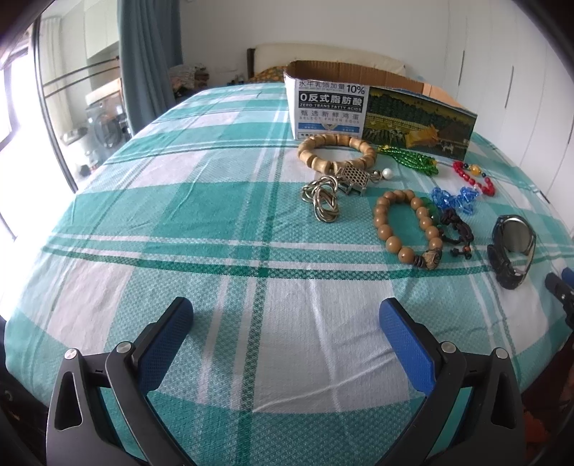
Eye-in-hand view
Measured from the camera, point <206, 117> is 35.0 centimeters away.
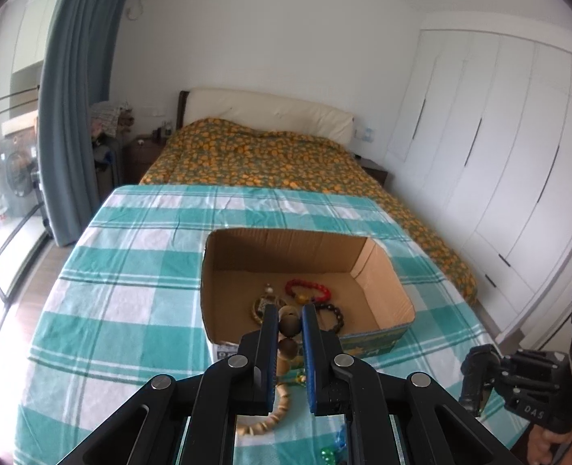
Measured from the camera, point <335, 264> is 48.0 centimeters away.
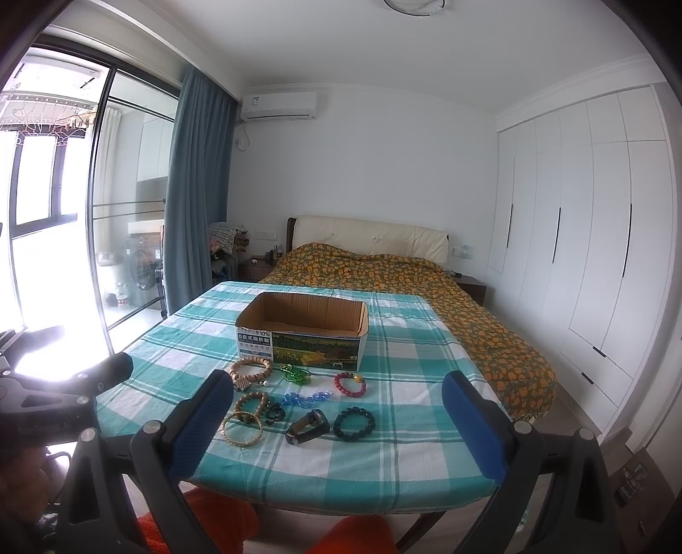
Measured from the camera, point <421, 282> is 234.1 centimeters away.
